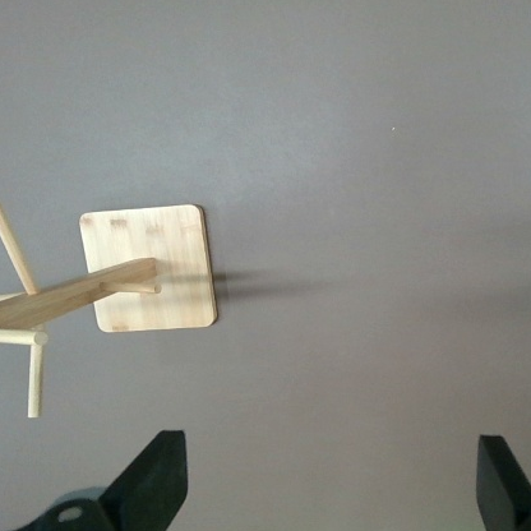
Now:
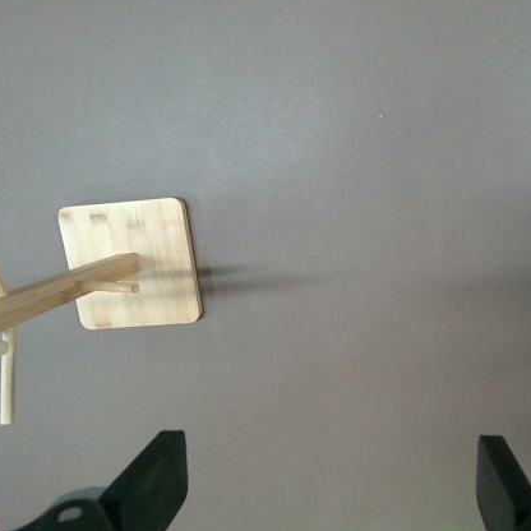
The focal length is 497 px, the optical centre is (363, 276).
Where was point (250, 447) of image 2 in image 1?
[260, 451]
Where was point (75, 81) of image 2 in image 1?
[101, 91]
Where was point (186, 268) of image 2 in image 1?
[203, 273]
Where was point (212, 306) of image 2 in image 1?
[226, 311]
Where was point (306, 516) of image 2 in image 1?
[314, 521]
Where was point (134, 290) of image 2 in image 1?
[156, 291]
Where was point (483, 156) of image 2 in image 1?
[492, 168]
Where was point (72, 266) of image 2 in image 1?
[91, 269]
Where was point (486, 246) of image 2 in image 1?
[495, 255]
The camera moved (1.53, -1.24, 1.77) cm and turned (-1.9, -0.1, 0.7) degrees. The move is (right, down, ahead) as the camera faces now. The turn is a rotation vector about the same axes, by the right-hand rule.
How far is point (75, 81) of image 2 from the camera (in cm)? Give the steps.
Match in image 1: (101, 91)
Lens distortion: small
Corrected for the turn = (101, 91) rotated by (1.9, 0.1, -0.7) degrees = (96, 75)
Disparity in x = 96 - 75 = 21 px
Pixels from centre = 96 - 363 = -267 px
Depth = (focal length * move right - pixels from centre * move ahead) / disparity = (497 * 1.53 - (-267) * 1.77) / 21 = (760.41 - (-472.59)) / 21 = 1233 / 21 = 58.7 cm
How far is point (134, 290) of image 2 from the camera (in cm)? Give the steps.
Match in image 1: (156, 291)
Lens distortion: small
Corrected for the turn = (156, 291) rotated by (1.9, 0.1, -0.7) degrees = (157, 277)
Disparity in x = 157 - 134 = 23 px
Pixels from centre = 157 - 363 = -206 px
Depth = (focal length * move right - pixels from centre * move ahead) / disparity = (497 * 1.53 - (-206) * 1.77) / 23 = (760.41 - (-364.62)) / 23 = 1125.03 / 23 = 48.9 cm
